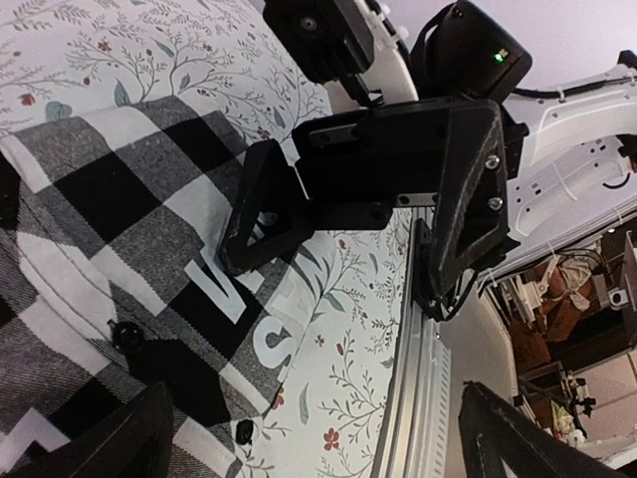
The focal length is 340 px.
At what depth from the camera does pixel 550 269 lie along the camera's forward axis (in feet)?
3.71

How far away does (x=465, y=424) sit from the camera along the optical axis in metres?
0.09

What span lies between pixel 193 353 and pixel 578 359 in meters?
4.37

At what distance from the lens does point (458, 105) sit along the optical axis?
13.6cm

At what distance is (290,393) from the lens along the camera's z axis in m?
0.22

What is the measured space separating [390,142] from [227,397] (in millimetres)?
141

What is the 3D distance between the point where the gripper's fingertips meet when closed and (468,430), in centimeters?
4.8

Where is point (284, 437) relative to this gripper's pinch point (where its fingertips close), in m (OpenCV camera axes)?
(-0.021, 0.082, 0.103)

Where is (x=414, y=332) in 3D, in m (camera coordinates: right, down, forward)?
(0.122, 0.121, 0.395)

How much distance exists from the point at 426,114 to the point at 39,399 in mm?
192

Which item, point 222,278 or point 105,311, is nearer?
point 105,311

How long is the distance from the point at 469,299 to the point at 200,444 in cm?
63.9

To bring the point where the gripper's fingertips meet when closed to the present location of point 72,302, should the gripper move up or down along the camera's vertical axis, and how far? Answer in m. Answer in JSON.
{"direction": "up", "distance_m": 0.026}

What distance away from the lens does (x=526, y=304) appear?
1.15m

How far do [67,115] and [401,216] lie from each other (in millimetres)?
472

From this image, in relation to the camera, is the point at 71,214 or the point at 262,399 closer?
the point at 71,214

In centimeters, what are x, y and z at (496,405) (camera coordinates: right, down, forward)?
(4.8, 4.6, 7.4)

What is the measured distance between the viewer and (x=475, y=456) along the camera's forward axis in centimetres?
7.8

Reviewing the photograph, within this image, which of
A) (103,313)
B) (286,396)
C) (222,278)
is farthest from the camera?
(286,396)

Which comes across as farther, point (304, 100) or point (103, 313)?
point (304, 100)

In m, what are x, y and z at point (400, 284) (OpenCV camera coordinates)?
(0.109, 0.064, 0.424)

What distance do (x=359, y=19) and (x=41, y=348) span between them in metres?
0.18

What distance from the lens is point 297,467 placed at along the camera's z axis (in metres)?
0.19

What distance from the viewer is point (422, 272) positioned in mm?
466

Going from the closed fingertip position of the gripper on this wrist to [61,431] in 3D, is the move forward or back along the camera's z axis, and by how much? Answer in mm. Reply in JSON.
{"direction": "back", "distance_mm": 17}

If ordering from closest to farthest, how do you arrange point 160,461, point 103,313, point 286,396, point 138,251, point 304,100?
point 160,461, point 103,313, point 138,251, point 286,396, point 304,100

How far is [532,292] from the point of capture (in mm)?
1153
